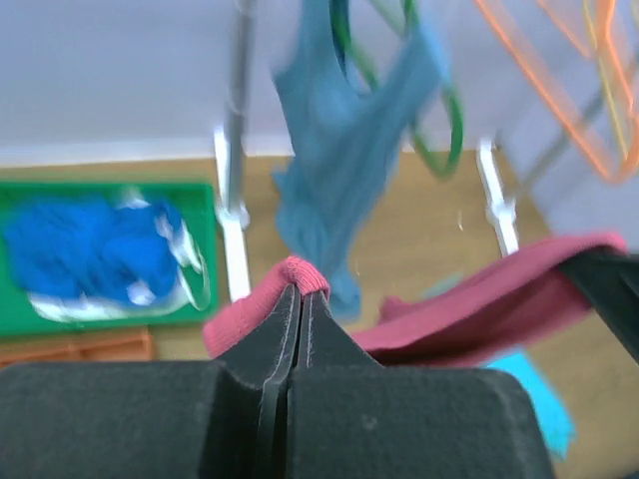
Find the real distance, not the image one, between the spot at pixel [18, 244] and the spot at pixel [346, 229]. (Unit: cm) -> I get 45.8 centimetres.
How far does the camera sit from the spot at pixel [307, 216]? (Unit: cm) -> Around 66.4 centimetres.
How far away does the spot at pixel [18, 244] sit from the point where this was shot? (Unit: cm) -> It's 54.0 centimetres away.
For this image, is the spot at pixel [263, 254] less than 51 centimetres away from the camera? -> no
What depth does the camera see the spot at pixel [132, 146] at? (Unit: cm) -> That's 70.3 centimetres.
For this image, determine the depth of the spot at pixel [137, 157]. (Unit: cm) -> Roughly 69.3 centimetres from the viewpoint.
